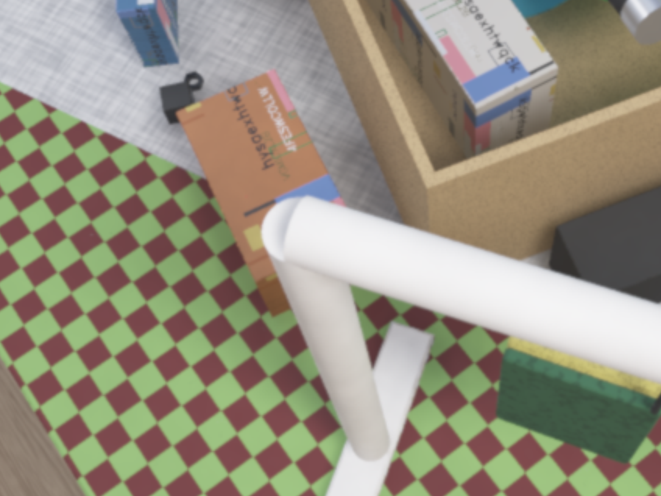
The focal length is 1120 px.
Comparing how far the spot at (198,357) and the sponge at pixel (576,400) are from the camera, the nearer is the sponge at pixel (576,400).
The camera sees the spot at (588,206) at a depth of 714 mm.
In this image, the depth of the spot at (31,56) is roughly 864 mm.
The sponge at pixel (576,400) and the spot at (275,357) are 326 mm apart.
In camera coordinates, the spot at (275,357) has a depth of 754 mm.
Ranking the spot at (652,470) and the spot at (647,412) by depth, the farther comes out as the spot at (652,470).
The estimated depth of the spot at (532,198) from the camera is 668 mm.
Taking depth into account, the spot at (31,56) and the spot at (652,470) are 539 mm apart.
